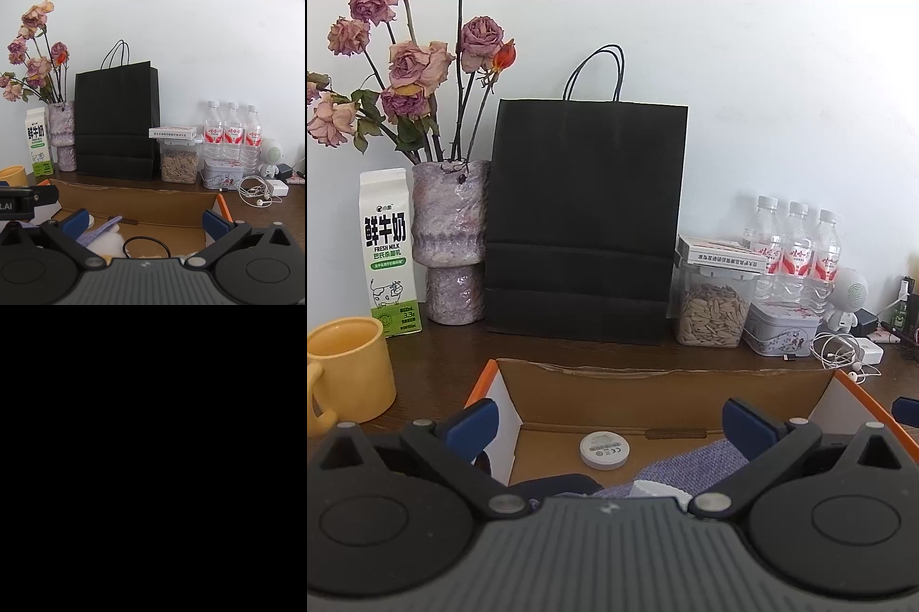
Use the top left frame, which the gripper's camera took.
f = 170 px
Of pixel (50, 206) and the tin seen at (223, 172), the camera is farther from the tin seen at (223, 172).
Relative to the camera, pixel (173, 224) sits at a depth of 11.2 inches.
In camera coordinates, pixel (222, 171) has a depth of 16.4 inches.
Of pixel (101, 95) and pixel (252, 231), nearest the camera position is pixel (252, 231).
